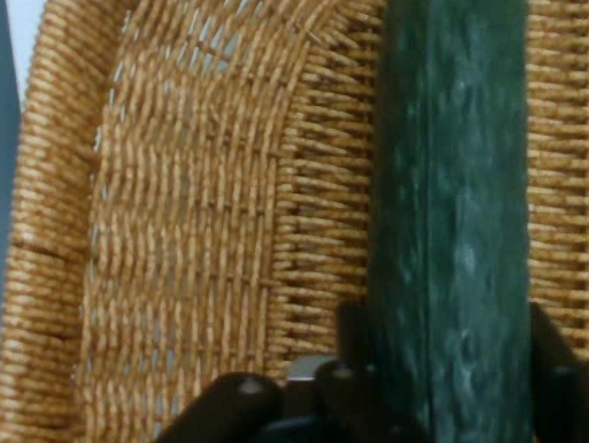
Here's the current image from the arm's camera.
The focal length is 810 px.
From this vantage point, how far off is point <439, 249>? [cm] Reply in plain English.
It's roughly 15 cm from the lens.
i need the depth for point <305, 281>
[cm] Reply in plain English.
Looks like 24 cm.
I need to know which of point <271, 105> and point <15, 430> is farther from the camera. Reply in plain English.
Point <271, 105>, by depth.
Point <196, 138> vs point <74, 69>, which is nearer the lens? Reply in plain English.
That would be point <74, 69>.
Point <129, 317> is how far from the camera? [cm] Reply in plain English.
That's 22 cm.
